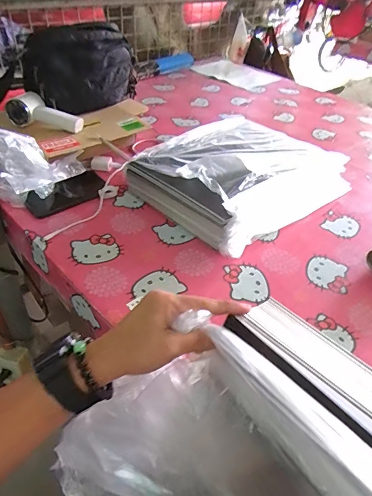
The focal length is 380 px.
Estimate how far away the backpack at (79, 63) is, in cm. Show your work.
Edges: (22, 71), (136, 71)
Physical span ≈ 27.5 cm
Span in pixels = 136 - 22 = 114 px
Distance = focal length × physical span / span in pixels = 380 × 27.5 / 114 = 91.7 cm
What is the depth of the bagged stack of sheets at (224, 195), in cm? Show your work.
Edges: (127, 167), (350, 189)
Physical span ≈ 47.3 cm
Span in pixels = √((350 - 127)² + (189 - 167)²) = 224 px
Distance = focal length × physical span / span in pixels = 380 × 47.3 / 224 = 80.2 cm
